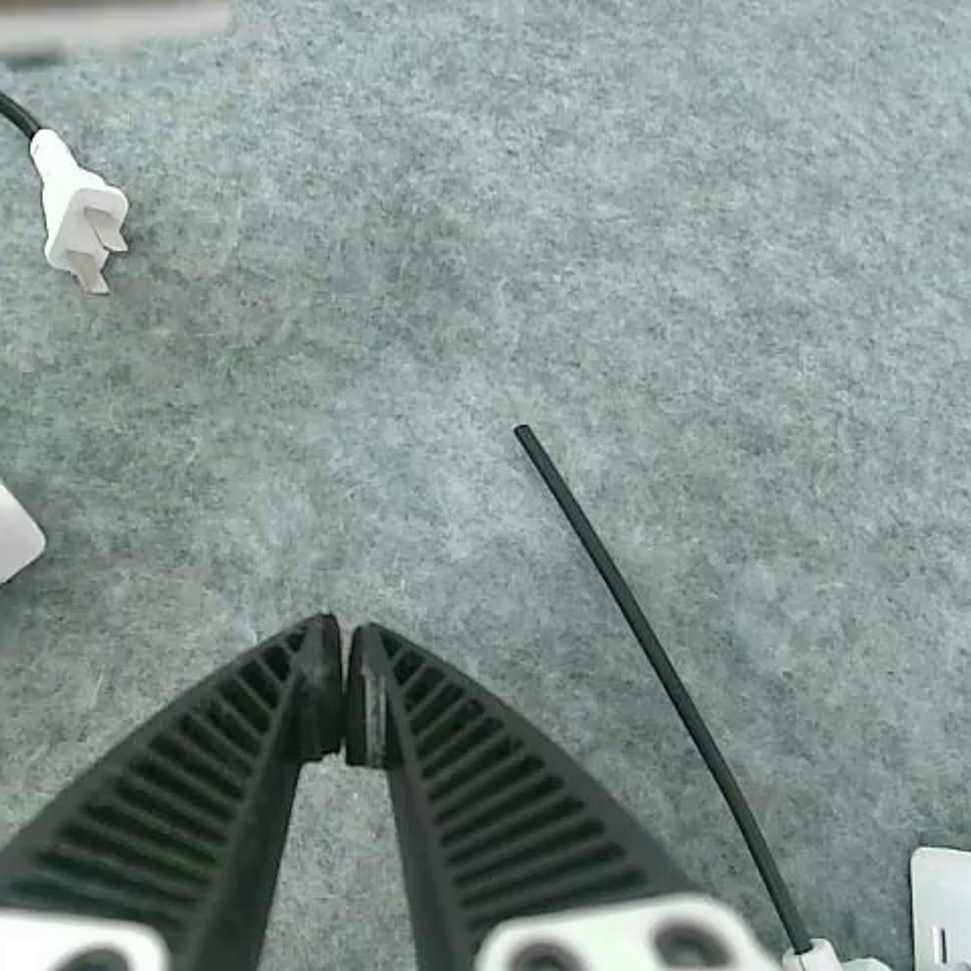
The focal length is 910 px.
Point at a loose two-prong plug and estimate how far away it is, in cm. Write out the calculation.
Location: (81, 221)
Endpoints: (42, 216), (129, 204)
Apparent size = sqrt((129 - 42)^2 + (216 - 204)^2) = 88 px
True size ≈ 2.2 cm
Distance = focal length * true size / apparent size = 910 * 2.2 / 88 = 22.8 cm
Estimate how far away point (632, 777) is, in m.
0.210
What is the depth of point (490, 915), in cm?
8.2
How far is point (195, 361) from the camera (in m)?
0.230
